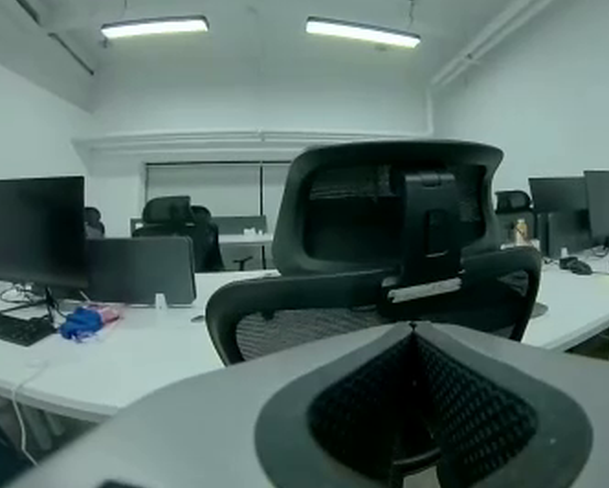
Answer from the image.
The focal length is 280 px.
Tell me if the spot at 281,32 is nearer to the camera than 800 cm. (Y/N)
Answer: Y.
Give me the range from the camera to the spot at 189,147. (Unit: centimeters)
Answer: Around 388.6 cm.
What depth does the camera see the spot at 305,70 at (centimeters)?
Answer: Around 361.3 cm.
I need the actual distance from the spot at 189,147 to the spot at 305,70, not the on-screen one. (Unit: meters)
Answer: Around 1.955 m.
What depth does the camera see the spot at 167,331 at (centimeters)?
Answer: Around 87.4 cm.
